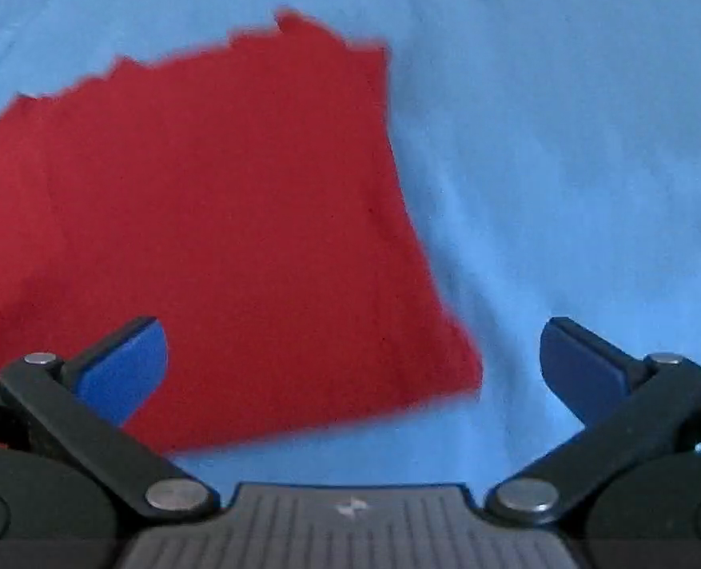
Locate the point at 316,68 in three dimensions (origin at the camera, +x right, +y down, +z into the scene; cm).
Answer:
(-1.7, -10.7, 28.2)

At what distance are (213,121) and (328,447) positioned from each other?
174mm

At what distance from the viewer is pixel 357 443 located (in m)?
0.173

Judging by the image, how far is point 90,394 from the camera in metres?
0.095

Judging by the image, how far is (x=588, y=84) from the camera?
0.234 m

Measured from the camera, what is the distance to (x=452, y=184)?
8.76 inches

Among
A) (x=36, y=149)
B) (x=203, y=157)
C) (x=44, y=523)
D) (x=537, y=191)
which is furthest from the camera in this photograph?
(x=36, y=149)

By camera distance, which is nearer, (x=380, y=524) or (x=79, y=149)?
(x=380, y=524)

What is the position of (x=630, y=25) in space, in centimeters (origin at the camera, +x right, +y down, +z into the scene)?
(13.8, -12.2, 24.8)

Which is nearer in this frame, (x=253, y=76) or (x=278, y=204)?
(x=278, y=204)

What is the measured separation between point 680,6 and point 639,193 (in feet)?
0.442

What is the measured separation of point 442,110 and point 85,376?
0.199 metres

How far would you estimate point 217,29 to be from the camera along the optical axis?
13.87 inches

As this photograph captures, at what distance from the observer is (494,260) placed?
0.197 m

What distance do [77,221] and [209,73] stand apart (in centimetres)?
11.2

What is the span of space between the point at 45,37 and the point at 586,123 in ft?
1.500

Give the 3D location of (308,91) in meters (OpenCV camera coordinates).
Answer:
(-0.020, -0.091, 0.271)

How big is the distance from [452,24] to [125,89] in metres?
0.195

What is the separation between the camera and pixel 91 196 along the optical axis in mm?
268

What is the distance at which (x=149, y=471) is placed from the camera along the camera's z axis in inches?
2.62

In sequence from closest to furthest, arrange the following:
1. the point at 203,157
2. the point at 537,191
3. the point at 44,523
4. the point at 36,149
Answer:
1. the point at 44,523
2. the point at 537,191
3. the point at 203,157
4. the point at 36,149

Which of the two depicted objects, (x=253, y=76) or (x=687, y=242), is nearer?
(x=687, y=242)

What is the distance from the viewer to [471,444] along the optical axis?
0.163 metres
